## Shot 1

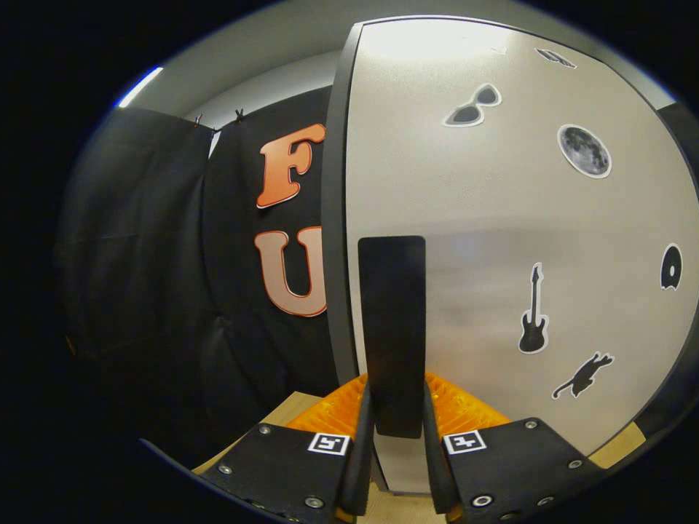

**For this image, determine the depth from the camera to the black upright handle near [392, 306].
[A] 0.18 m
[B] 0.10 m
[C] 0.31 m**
B

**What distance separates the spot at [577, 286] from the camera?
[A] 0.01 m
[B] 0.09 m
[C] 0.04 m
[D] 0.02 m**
B

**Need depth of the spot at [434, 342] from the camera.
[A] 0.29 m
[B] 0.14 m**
B

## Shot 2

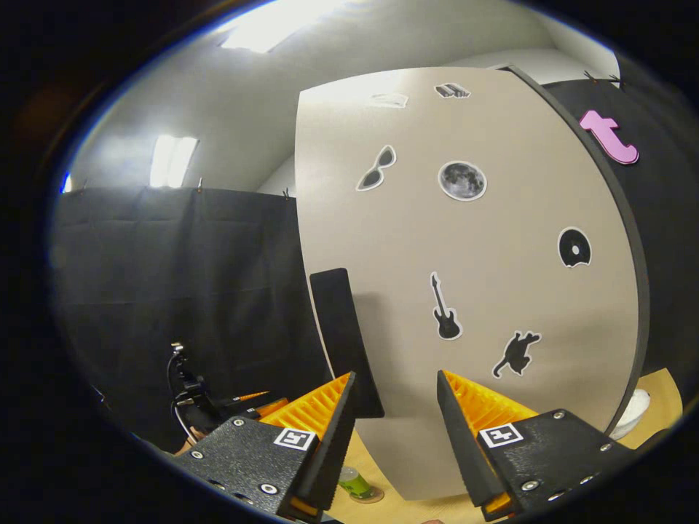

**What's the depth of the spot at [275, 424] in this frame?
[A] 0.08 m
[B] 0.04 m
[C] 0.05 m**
A

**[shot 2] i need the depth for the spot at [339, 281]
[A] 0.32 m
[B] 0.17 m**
B

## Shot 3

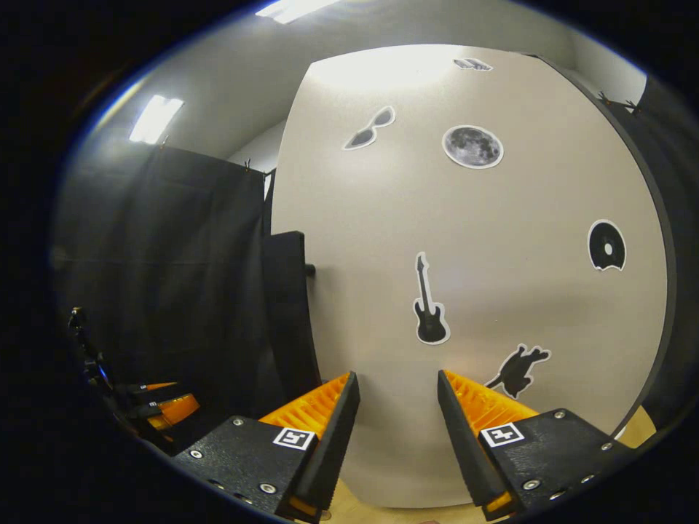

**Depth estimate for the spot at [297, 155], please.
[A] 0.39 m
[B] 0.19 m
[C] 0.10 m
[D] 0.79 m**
B

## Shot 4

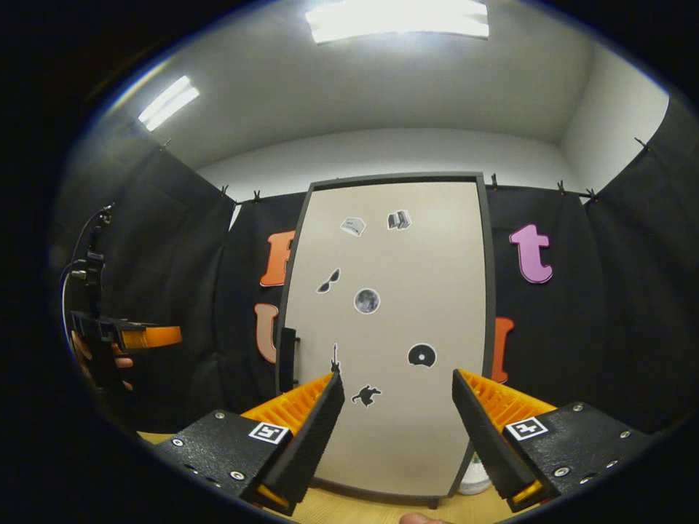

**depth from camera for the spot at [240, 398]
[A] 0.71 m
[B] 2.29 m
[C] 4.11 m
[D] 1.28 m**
A

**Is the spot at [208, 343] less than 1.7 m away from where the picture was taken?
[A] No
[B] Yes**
B

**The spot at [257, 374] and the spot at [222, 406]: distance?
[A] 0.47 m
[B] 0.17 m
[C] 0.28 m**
C

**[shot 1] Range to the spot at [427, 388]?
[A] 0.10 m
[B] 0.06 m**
A

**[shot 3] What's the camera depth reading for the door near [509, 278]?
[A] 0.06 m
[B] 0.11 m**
B

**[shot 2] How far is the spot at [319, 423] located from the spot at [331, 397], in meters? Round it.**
0.03 m

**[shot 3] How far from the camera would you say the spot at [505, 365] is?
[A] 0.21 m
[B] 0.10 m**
B

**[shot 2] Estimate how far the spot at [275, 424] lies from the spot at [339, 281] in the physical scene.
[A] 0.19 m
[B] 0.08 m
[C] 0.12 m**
C

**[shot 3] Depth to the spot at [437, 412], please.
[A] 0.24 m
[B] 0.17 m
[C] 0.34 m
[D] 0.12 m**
D

